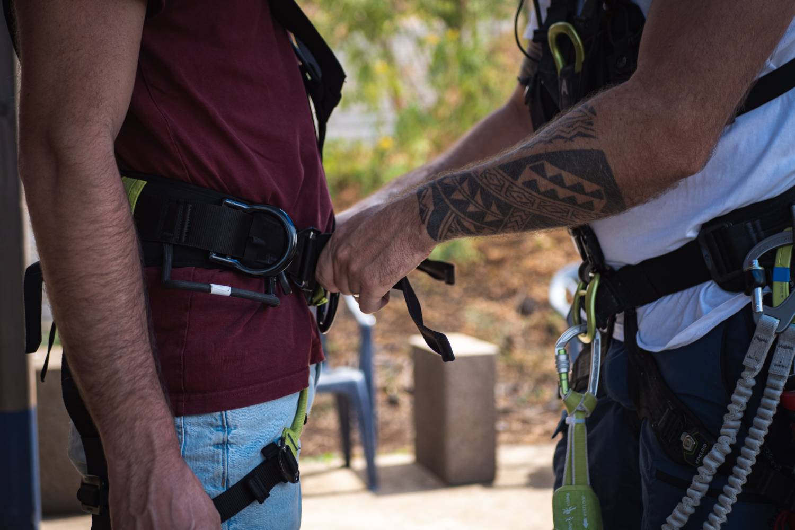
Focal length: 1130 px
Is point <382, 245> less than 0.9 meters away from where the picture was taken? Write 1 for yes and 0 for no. 0
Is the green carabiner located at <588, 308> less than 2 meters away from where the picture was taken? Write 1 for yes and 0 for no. 1
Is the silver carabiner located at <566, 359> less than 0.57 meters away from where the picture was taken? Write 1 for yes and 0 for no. 0
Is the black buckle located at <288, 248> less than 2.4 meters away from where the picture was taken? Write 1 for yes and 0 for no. 1
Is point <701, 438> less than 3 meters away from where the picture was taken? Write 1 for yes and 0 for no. 1
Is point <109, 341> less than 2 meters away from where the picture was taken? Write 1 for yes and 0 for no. 1
